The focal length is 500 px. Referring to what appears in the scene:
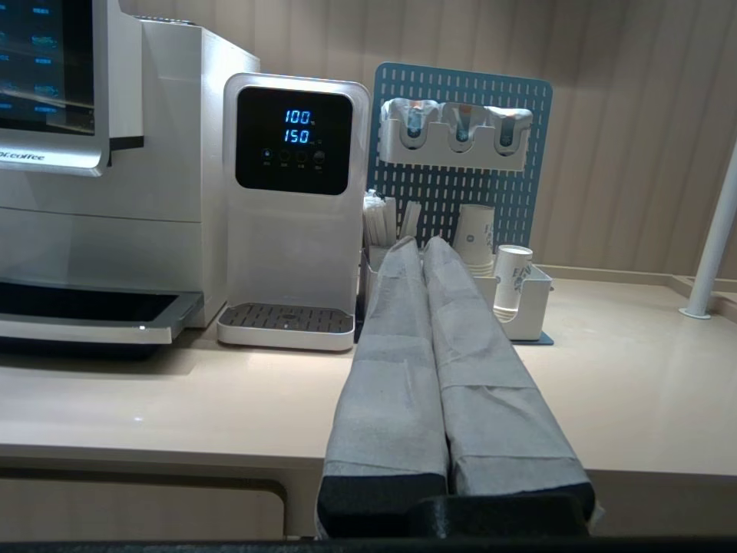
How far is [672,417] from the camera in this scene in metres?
0.598

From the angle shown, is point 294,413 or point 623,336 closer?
point 294,413

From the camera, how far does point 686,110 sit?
1.066 m

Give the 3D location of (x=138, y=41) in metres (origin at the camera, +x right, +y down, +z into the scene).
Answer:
(-0.269, -0.276, 0.597)

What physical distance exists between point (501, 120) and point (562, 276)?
551 mm

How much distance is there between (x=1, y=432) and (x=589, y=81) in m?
1.132

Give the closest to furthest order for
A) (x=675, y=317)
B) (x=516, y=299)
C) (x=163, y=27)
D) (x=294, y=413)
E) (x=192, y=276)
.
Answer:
(x=294, y=413) → (x=163, y=27) → (x=192, y=276) → (x=516, y=299) → (x=675, y=317)

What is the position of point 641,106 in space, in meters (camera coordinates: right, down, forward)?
(0.584, -0.363, 1.062)

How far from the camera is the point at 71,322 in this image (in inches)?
22.72

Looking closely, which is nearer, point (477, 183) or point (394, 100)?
point (394, 100)

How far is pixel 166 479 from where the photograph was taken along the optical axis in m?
0.476

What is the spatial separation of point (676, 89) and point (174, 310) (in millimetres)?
1082

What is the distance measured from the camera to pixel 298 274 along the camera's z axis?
75.3 centimetres

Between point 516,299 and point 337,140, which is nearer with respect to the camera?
point 337,140

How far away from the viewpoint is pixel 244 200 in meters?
0.656

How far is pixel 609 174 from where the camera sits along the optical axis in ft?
3.624

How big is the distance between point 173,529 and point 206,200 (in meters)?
0.394

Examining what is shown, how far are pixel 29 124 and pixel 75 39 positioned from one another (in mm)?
100

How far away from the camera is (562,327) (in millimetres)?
855

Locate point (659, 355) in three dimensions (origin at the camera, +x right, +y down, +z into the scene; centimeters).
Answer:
(45.5, 12.4, 77.2)

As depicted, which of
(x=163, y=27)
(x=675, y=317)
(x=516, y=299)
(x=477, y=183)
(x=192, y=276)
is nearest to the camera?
(x=163, y=27)

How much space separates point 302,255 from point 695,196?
3.064 ft

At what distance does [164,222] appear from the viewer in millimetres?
665
